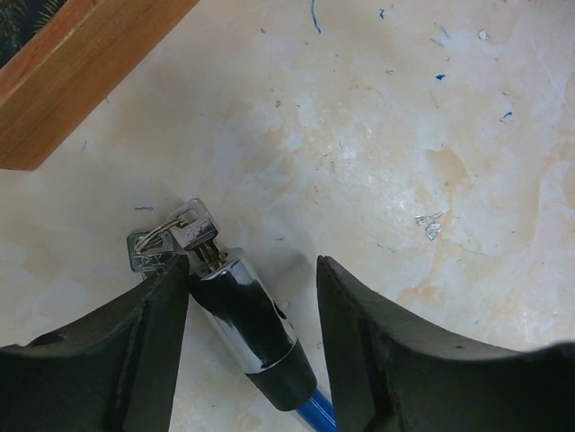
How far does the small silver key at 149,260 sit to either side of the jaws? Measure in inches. 1.6 inches to the left
